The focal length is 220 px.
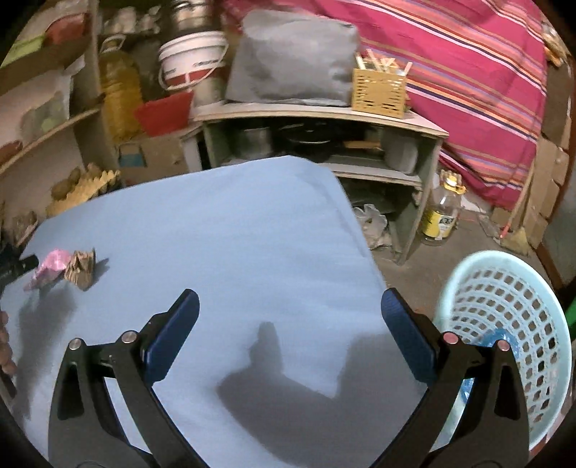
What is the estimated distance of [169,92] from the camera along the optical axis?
0.685 meters

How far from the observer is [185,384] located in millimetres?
124

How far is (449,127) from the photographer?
72.8 centimetres

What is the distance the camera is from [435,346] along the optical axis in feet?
0.197

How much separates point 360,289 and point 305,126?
66.1 centimetres

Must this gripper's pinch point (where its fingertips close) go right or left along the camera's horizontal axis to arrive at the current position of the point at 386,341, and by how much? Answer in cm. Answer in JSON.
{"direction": "right", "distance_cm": 7.6}

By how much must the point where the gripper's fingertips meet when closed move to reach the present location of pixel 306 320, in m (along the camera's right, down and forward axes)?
(0.014, 0.036, 0.038)

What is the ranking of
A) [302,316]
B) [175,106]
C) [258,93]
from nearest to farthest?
[302,316] → [175,106] → [258,93]

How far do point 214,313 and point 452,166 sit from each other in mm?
1211

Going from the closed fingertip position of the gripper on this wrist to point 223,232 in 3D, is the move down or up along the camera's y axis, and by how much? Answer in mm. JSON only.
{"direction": "up", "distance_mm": 34}

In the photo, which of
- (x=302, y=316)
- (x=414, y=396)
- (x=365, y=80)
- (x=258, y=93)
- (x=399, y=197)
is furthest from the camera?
(x=399, y=197)

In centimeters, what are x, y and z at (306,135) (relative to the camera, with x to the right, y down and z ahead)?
(6.4, -31.1, 68.6)

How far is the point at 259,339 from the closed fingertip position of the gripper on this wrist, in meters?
0.060

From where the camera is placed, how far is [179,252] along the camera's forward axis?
0.231 meters

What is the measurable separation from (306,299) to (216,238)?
0.416 ft

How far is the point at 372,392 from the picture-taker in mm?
115

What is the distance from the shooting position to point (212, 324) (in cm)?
16.5

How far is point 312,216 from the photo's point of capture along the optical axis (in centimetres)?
26.9

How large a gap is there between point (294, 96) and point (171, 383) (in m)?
0.747

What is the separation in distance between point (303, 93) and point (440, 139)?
17.30 inches

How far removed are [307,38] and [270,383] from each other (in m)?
0.761

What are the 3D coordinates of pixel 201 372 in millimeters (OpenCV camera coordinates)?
(-64, 107, 133)

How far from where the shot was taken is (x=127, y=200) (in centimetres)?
32.5

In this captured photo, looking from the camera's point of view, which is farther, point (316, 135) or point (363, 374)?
point (316, 135)

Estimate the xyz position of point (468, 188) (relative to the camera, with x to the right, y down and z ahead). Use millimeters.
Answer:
(1056, -237, 961)

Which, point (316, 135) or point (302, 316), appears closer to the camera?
point (302, 316)

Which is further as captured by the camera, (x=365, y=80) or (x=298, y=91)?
(x=298, y=91)
